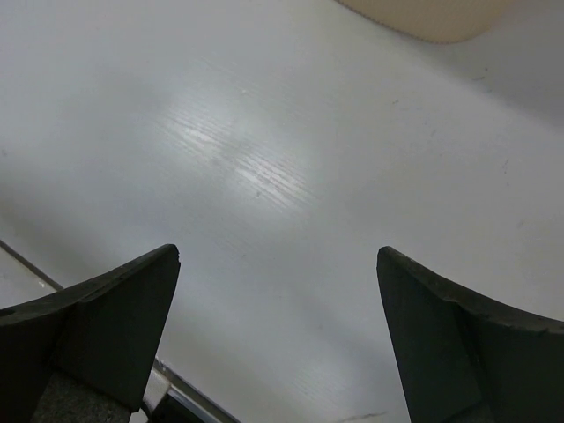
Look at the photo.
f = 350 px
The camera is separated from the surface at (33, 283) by 36.8 cm.
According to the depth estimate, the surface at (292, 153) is 34.2 cm from the camera.
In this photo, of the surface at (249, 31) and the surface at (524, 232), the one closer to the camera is the surface at (524, 232).
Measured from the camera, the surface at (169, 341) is 34.3 cm away.
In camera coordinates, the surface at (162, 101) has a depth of 36.8 cm.
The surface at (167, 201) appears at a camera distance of 35.7 cm.
